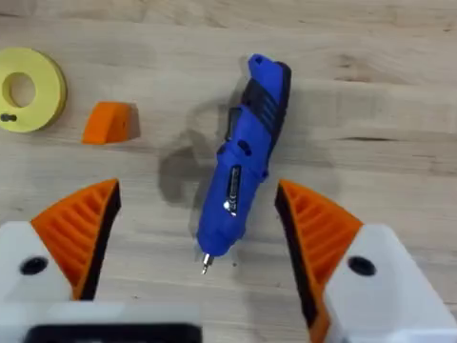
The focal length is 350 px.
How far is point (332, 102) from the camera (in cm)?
36.8
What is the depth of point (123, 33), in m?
0.370
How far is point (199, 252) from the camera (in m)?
0.395
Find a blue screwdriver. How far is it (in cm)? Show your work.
Pixel: (246, 171)
Edges: (209, 267), (274, 61)
Size in pixels = sqrt((274 - 209)**2 + (267 - 61)**2) = 216 px
Real size ~ 22.6 cm
Distance = focal length * real size / size in pixels = 350 * 22.6 / 216 = 36.6 cm
